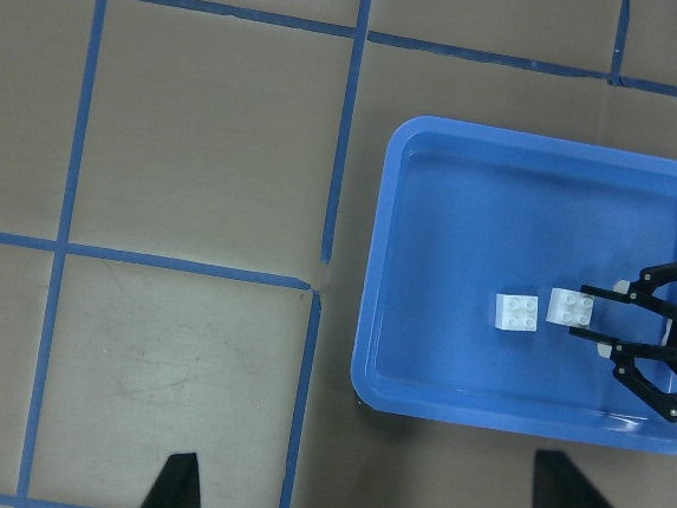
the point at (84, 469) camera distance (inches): 19.9
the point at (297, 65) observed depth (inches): 20.3
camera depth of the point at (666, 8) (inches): 21.0
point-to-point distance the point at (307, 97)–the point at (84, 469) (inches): 16.0
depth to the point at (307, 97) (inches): 20.3
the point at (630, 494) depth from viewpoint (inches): 20.8
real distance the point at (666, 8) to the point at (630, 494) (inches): 18.5
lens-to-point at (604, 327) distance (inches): 20.8
